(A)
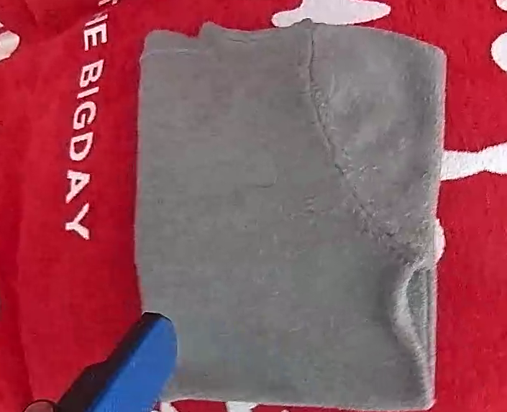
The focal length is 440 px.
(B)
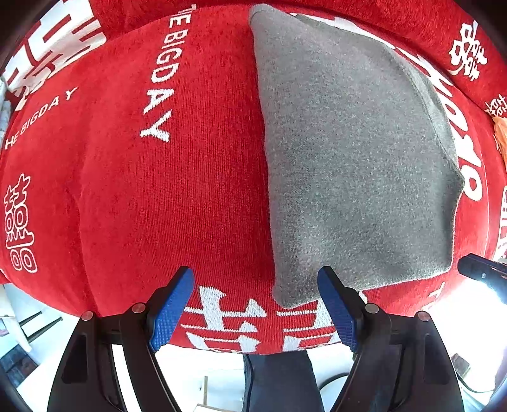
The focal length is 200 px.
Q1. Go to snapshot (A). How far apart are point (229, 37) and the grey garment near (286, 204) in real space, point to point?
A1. 0.159 m

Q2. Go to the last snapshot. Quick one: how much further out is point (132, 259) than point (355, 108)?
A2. 0.048 m

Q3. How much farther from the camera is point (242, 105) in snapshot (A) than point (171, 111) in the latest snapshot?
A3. 0.165 m

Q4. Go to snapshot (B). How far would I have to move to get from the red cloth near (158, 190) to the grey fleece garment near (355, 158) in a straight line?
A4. 0.159 m

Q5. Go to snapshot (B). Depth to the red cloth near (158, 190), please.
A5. 0.156 m

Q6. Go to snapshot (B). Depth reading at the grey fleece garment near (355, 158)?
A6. 0.116 m

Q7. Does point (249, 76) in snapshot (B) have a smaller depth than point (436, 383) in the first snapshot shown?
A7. yes

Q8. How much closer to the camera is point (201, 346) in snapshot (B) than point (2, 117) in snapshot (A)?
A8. 0.337 m

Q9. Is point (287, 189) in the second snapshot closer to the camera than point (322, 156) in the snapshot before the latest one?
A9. yes

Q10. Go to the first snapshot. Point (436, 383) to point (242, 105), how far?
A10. 0.250 m

